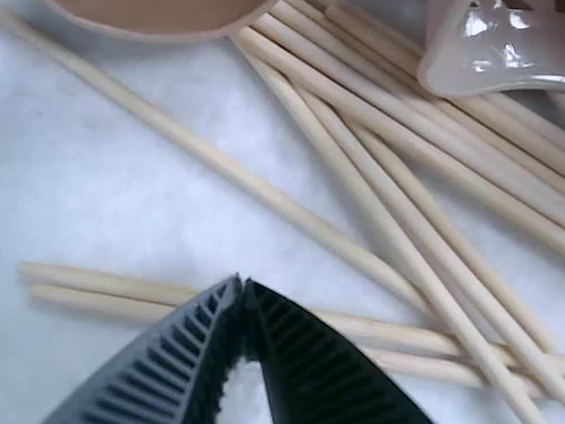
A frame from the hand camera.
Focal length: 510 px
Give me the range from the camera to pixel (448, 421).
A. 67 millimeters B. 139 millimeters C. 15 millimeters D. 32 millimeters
B
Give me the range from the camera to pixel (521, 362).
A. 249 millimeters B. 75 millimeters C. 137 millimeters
C
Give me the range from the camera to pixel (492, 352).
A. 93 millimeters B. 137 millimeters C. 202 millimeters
B
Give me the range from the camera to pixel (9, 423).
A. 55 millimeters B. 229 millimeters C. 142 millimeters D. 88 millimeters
C
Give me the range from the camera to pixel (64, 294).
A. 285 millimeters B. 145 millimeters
B
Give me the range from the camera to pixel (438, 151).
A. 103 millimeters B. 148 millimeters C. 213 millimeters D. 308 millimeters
B
